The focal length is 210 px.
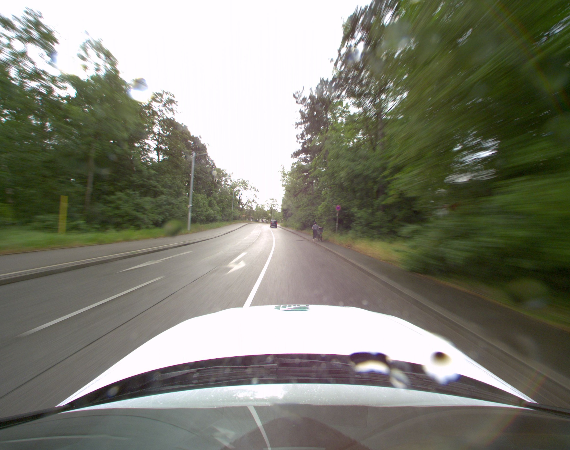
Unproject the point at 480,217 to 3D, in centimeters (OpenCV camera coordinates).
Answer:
(327, -10, 365)

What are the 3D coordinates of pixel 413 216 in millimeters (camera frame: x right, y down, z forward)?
(8799, -477, 15014)

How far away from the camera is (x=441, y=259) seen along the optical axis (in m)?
5.70

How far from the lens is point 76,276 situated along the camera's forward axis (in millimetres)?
5912

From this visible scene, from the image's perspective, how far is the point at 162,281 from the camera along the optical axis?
5.75 m

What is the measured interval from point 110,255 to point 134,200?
37.3 ft

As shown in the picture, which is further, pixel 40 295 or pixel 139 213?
pixel 139 213

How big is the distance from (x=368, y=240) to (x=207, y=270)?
24.5 feet

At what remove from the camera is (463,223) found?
4.82 metres

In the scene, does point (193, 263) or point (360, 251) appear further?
point (360, 251)

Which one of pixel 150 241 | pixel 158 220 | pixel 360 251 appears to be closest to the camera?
pixel 360 251

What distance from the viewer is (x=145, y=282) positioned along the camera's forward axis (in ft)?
18.3

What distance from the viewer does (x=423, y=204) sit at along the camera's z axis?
6018 millimetres

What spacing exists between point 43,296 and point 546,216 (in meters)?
8.51

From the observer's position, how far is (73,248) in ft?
31.0

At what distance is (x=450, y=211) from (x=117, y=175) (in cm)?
2696

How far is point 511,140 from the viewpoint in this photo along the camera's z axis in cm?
371

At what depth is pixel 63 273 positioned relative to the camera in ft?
20.6

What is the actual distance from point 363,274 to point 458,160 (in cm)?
411

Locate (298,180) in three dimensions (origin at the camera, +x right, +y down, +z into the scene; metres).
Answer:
(2.01, -9.19, 46.18)

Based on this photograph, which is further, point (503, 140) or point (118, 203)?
point (118, 203)

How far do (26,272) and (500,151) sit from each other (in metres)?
11.1

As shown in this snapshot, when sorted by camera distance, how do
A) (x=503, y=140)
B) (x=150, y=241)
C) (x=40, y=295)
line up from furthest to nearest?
(x=150, y=241), (x=40, y=295), (x=503, y=140)
